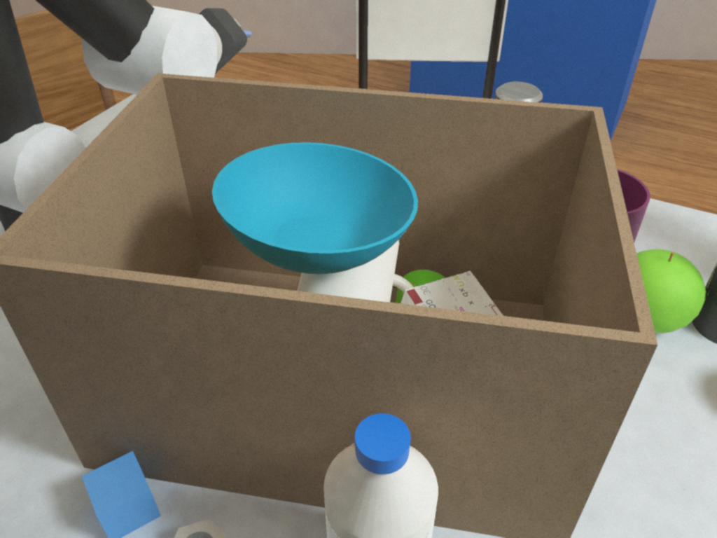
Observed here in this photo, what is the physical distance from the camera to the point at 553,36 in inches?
97.98

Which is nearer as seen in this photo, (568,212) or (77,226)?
(77,226)

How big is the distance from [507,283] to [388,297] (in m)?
0.178

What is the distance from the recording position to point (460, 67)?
2.741 meters

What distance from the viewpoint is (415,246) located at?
634mm

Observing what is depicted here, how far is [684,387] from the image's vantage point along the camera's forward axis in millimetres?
579

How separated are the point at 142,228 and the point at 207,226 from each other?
0.374ft

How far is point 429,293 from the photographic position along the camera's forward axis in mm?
531

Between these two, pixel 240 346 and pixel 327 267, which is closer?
pixel 240 346

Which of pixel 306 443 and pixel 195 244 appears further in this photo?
pixel 195 244

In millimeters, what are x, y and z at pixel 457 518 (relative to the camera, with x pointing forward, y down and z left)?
(468, 183, -72)

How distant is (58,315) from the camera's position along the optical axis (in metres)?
0.394

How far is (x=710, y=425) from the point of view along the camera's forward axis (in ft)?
1.799

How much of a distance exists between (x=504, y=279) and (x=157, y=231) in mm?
338

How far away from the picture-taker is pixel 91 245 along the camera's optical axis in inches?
18.85

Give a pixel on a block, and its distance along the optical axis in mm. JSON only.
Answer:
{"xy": [121, 496], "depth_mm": 459}

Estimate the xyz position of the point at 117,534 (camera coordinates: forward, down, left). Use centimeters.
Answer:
(47.1, 19.5, 17.7)

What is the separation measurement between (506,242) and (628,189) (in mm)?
190
